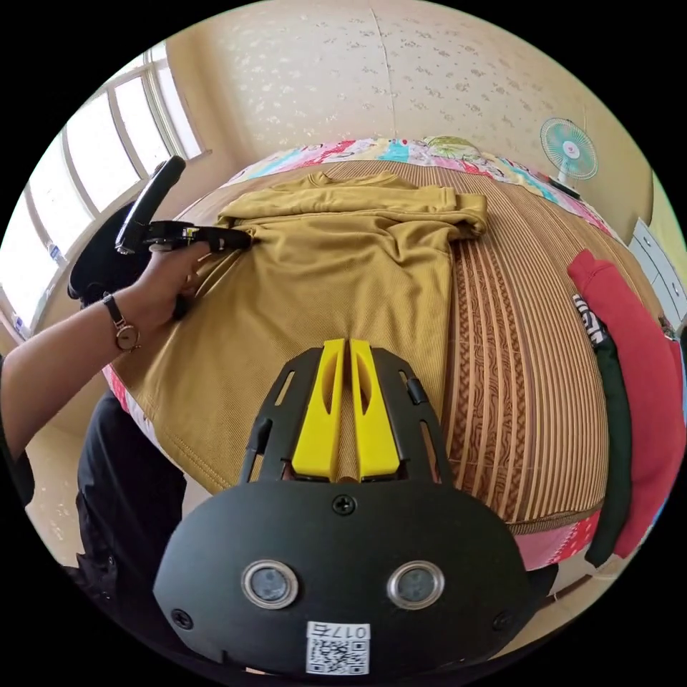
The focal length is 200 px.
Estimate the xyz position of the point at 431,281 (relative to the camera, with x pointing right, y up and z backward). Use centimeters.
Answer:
(8.7, 7.0, -18.3)

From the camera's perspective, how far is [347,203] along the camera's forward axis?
0.251 meters

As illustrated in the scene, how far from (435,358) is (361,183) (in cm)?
40.8

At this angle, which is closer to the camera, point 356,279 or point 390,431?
point 390,431

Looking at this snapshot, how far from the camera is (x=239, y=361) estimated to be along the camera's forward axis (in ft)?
0.535

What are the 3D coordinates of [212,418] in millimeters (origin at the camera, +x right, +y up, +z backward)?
(-106, -54, -138)

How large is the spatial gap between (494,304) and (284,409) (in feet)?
0.661

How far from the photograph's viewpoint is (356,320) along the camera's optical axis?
0.169m

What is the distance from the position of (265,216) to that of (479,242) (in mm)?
335

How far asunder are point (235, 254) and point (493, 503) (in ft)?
1.234

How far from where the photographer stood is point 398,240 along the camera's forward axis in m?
0.213

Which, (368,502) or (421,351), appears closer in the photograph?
(368,502)

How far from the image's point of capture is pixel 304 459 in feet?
0.203

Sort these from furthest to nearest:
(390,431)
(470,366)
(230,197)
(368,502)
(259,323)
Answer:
(230,197) → (259,323) → (470,366) → (390,431) → (368,502)

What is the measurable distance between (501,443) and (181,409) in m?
0.260

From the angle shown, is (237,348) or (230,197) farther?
(230,197)

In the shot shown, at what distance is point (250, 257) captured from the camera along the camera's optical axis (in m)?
0.235

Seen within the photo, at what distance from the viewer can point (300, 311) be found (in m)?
0.180

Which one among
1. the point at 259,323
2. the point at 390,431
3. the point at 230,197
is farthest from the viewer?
the point at 230,197

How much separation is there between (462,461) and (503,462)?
32 mm

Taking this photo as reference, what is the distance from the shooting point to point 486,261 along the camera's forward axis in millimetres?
191

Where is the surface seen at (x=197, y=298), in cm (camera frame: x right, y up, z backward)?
(-18.6, 6.7, -21.2)

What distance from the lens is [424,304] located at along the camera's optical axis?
6.72 inches
